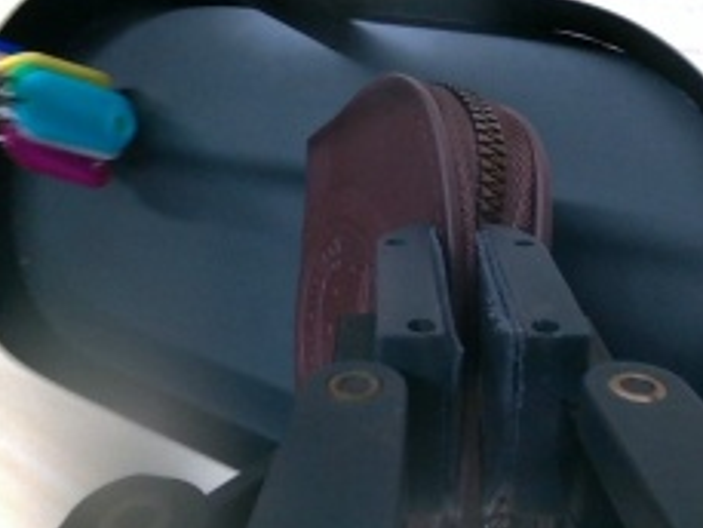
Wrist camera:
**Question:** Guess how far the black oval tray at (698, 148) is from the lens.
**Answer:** 17.3 cm.

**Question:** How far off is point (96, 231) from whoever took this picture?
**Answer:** 27.8 cm.

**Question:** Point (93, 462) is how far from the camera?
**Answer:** 27.4 cm.

